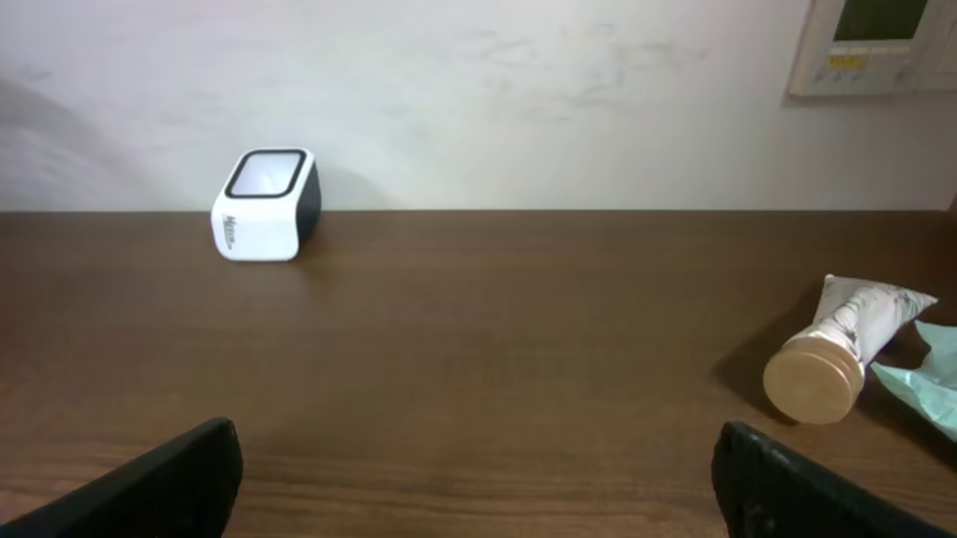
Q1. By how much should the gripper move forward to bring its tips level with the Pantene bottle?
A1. Around 16.6 cm to go.

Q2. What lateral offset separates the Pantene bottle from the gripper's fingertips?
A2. 20.4 cm right.

